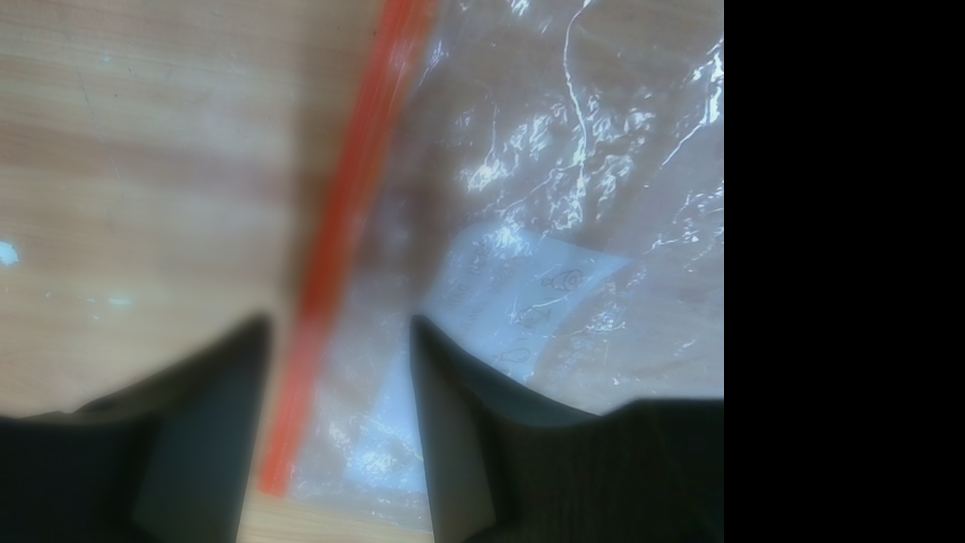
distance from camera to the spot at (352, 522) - 22 cm
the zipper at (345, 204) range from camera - 14 cm
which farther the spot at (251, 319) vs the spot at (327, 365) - the spot at (327, 365)
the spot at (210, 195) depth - 14 cm
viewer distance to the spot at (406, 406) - 18 cm
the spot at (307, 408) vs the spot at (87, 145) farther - the spot at (307, 408)
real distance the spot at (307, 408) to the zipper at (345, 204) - 9 cm
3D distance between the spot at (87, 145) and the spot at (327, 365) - 11 cm
